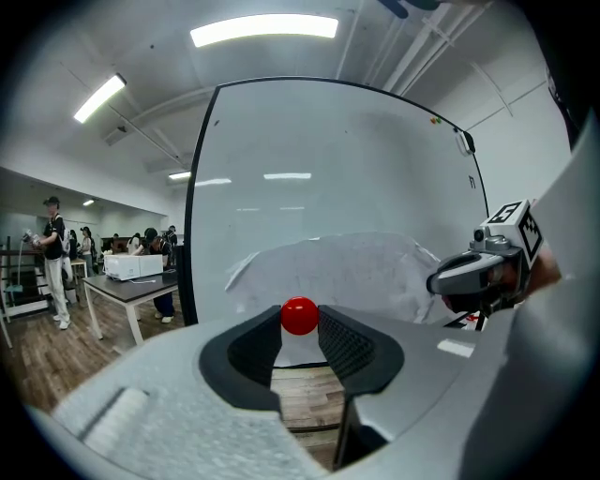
depth from camera for pixel <278, 139>
[centimetres] Reply in plain English.
=> The range from the camera to pixel <278, 139> is 32.6 cm.
Quick one: depth of the magnet located at <298, 316>, in centimetres? Reply in plain English.
=> From the viewpoint of this photo, the magnet located at <298, 316> is 9.9 cm away.
What distance is there between pixel <409, 130> and pixel <306, 139>, in centimetres? Reply in plain English.
=> The Euclidean distance from pixel <409, 130> to pixel <306, 139> measures 38.3 cm.
Depth reading at pixel <409, 130>, in centimetres? Reply in plain English.
=> Pixel <409, 130> sits 34.9 cm from the camera.
Less than 20 cm from the camera: is that where pixel <231, 141> is? Yes or no?
=> no
Estimate the distance between the camera and pixel <307, 206>. [centimetres] Reply in plain English.
=> Relative to the camera, pixel <307, 206> sits at a depth of 32.0 cm.
What's the range from the camera to pixel <186, 245>, in centimetres? Reply in plain English.
=> Measured from the camera, pixel <186, 245> is 30.6 cm away.
What's the 3D distance pixel <278, 139> to the magnet located at <298, 316>, in centimetres? Reply in plain English.
=> The actual distance between pixel <278, 139> and the magnet located at <298, 316> is close to 39.6 cm.
